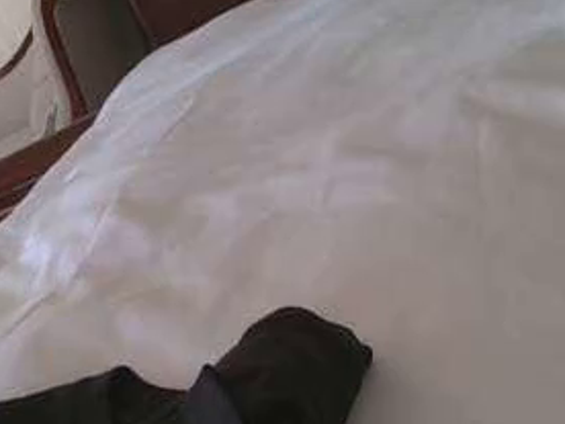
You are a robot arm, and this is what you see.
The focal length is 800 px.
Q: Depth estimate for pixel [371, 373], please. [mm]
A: Depth: 339 millimeters.
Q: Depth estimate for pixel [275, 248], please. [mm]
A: Depth: 485 millimeters.
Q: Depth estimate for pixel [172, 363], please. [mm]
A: Depth: 413 millimeters.
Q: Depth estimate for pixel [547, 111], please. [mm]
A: Depth: 484 millimeters.
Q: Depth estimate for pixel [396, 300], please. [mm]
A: Depth: 380 millimeters.
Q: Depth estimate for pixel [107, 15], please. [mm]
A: Depth: 3141 millimeters.
